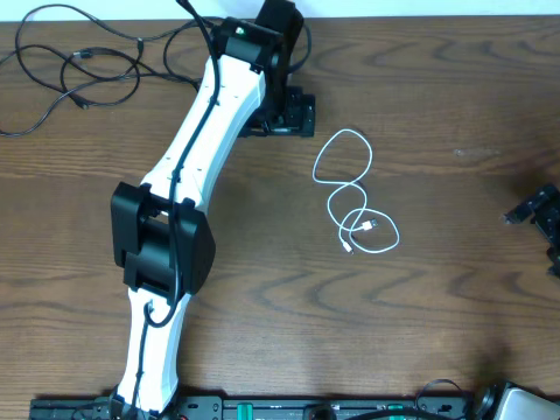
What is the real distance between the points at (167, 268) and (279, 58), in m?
0.261
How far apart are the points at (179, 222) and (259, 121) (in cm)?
28.8
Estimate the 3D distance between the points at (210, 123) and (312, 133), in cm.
25.0
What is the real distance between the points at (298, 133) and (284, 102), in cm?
5.3
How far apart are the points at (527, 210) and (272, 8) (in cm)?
42.8
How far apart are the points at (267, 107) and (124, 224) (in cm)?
27.3
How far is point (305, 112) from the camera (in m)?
0.773
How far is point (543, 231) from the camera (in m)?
0.686
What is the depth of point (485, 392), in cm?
70.6
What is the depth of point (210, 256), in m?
0.588
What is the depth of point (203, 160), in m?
0.531
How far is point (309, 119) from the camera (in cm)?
76.9
